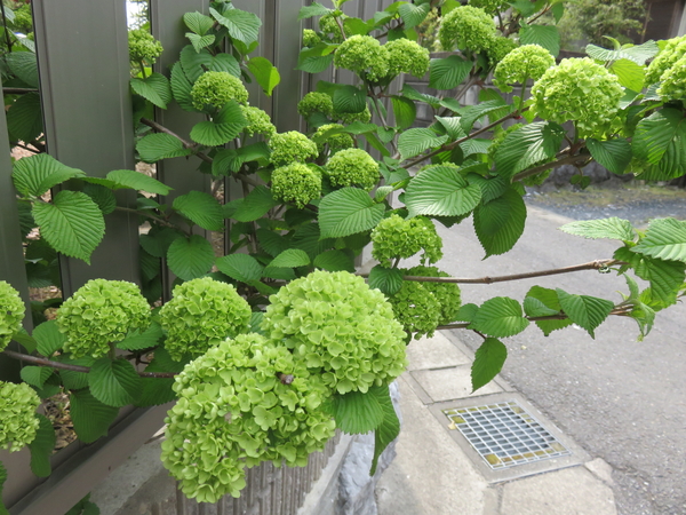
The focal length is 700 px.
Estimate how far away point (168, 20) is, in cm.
76.1
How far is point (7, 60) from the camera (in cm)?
68.7
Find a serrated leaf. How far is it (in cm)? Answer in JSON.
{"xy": [441, 193], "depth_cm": 64.0}
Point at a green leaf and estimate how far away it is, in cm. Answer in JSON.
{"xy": [385, 424], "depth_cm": 54.2}
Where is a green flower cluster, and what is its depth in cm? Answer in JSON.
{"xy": [241, 416], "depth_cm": 42.7}
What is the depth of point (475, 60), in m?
0.910
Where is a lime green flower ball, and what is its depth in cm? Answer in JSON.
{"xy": [338, 330], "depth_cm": 45.4}
